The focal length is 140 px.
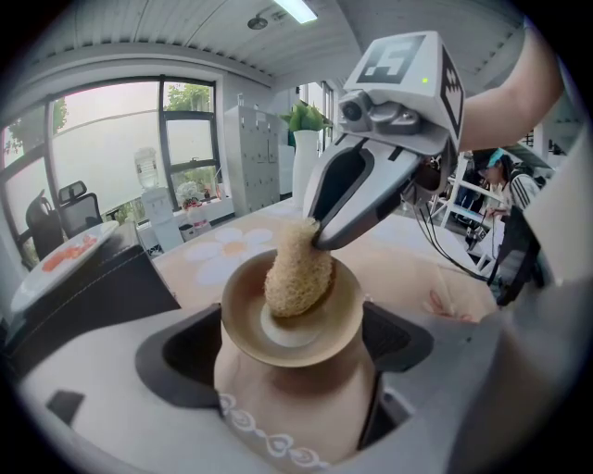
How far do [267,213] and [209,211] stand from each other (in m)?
2.21

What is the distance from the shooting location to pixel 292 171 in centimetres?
294.6

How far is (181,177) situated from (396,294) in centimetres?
278.5

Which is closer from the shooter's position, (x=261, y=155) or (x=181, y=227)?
(x=181, y=227)

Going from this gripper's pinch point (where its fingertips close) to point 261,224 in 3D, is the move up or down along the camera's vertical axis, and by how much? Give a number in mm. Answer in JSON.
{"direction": "up", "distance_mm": 82}

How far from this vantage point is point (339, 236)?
0.333 ft

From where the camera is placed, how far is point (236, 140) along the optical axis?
5.879 feet

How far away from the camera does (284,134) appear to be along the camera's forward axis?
260.2cm

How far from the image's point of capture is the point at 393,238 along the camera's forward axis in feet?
0.92

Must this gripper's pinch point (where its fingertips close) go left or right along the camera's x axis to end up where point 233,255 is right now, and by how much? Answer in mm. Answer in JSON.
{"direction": "left", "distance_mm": 112}

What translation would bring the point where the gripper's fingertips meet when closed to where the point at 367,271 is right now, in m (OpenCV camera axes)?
(0.102, 0.001, 0.084)

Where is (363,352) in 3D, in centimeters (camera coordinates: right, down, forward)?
(6.3, 10.6, 9.7)

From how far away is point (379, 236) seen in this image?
0.949 feet

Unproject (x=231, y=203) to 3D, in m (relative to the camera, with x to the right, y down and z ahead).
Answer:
(-1.174, -0.615, 2.444)

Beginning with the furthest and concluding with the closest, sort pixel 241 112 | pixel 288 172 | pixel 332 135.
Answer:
1. pixel 332 135
2. pixel 288 172
3. pixel 241 112

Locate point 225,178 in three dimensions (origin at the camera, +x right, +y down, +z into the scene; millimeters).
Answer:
(-1253, -1063, 2305)

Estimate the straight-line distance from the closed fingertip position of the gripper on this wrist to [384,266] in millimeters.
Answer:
167

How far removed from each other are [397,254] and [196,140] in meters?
2.94

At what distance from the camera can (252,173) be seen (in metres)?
2.14

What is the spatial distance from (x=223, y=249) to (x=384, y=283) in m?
0.27

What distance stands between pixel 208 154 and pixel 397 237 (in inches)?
114.66

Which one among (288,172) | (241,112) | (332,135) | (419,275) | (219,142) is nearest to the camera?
(419,275)

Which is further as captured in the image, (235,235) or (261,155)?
(261,155)

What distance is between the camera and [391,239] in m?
0.28

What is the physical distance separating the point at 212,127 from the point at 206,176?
2.978 feet

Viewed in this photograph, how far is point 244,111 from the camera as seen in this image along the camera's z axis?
5.322 ft

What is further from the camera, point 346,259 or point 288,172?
point 288,172
